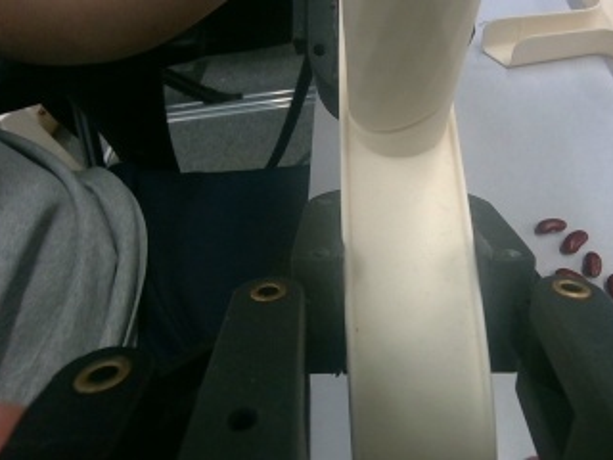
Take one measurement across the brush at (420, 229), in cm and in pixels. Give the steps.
True span ≈ 2.6 cm
Edge pixels: (341, 232), (470, 228)
Span in the image = √((470 - 341)² + (232 - 228)²) = 129 px
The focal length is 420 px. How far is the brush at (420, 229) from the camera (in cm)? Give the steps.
Depth = focal length · true span / span in the image = 420 · 2.6 / 129 = 8.5 cm
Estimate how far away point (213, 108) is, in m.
1.353
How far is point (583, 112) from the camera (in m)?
0.259
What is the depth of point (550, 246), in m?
0.211
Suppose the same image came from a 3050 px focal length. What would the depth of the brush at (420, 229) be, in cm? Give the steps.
Depth = focal length · true span / span in the image = 3050 · 2.6 / 129 = 61.5 cm
